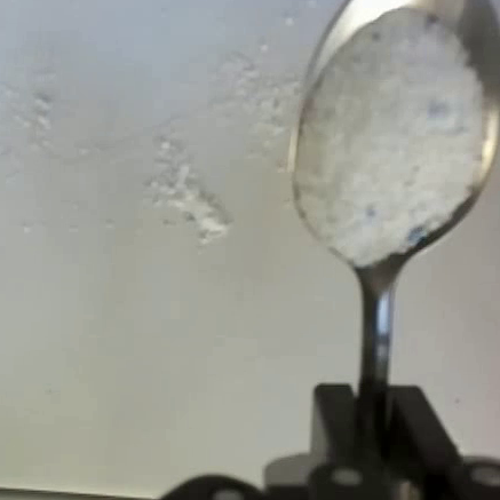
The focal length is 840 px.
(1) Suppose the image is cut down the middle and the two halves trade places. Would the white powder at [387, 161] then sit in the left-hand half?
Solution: yes
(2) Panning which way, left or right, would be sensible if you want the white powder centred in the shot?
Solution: right
